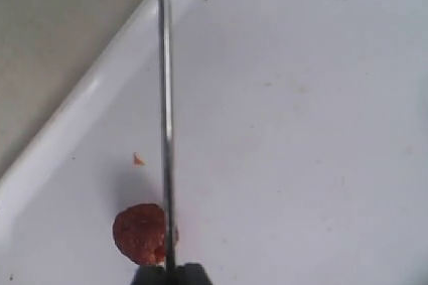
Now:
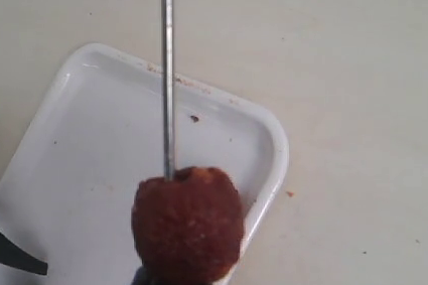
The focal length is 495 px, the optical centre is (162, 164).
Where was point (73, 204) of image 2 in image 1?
[228, 99]
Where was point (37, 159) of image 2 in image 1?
[173, 18]
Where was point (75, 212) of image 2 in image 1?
[230, 111]
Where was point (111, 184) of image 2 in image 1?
[301, 84]
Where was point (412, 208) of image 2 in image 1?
out of view
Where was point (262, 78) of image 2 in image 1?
out of view
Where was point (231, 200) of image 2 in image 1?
moved
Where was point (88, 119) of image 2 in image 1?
out of view
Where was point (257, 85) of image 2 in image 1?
out of view
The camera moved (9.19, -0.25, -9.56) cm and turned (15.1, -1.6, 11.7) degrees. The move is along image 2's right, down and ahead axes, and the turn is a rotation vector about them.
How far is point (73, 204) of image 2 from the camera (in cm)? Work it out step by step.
Same point in image 1: (228, 99)
Lens distortion: small
With the camera's turn undone = (228, 99) rotated by (-15.1, 1.6, -11.7) degrees = (241, 216)
Disparity in x = 241 - 73 = 168 px
Pixels from centre = 241 - 162 = 79 px
Depth = (focal length * move right - pixels from centre * move ahead) / disparity = (495 * 9.19 - 79 * (-9.56)) / 168 = (4549.05 - (-755.24)) / 168 = 5304.29 / 168 = 31.6 cm
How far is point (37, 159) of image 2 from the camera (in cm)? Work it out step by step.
Same point in image 1: (173, 18)
Lens distortion: small
With the camera's turn undone = (173, 18) rotated by (-15.1, 1.6, -11.7) degrees = (170, 151)
Disparity in x = 170 - 37 = 133 px
Pixels from centre = 170 - 162 = 8 px
Depth = (focal length * move right - pixels from centre * move ahead) / disparity = (495 * 9.19 - 8 * (-9.56)) / 133 = (4549.05 - (-76.48)) / 133 = 4625.53 / 133 = 34.8 cm
